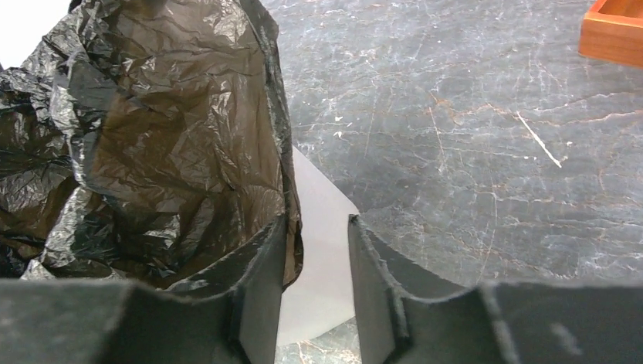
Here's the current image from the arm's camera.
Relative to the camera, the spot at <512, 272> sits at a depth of 27.9 centimeters.
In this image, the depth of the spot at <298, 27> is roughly 57.4 centimeters.
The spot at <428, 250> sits 32.2 centimeters from the camera.
